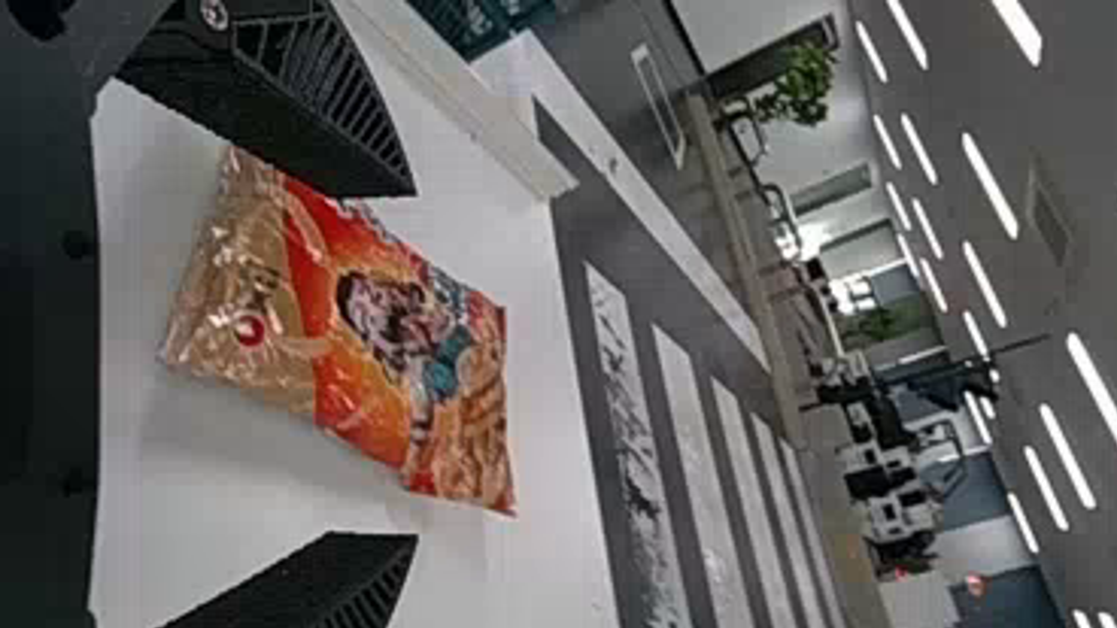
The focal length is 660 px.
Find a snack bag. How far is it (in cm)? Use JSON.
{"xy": [320, 320], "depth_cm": 31.3}
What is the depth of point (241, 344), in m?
0.284
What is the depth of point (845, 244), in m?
12.509
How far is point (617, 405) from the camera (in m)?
2.743
